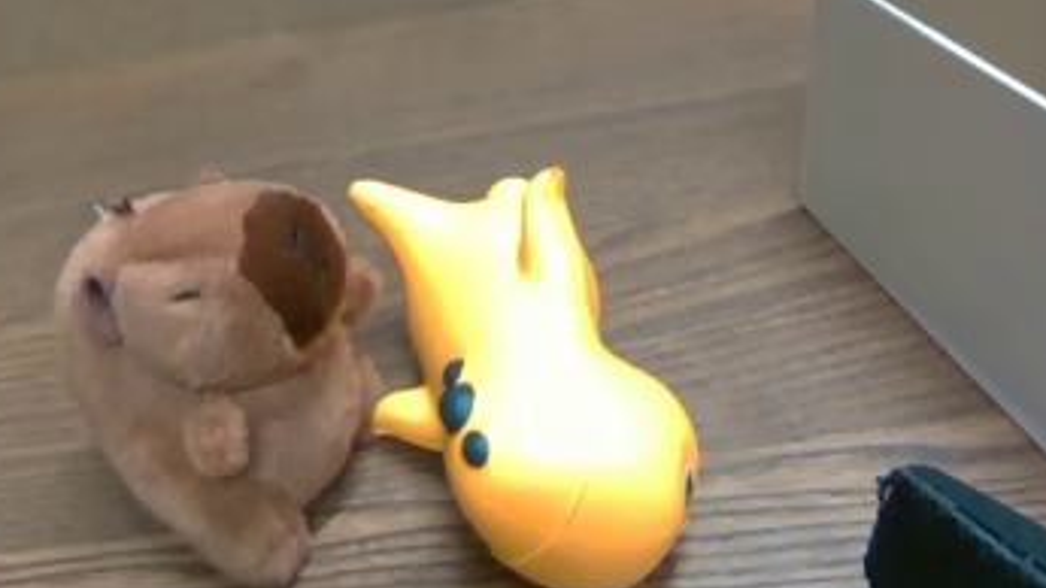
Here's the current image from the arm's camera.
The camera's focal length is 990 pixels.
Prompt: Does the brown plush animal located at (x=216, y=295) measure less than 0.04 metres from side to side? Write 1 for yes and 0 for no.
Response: 0

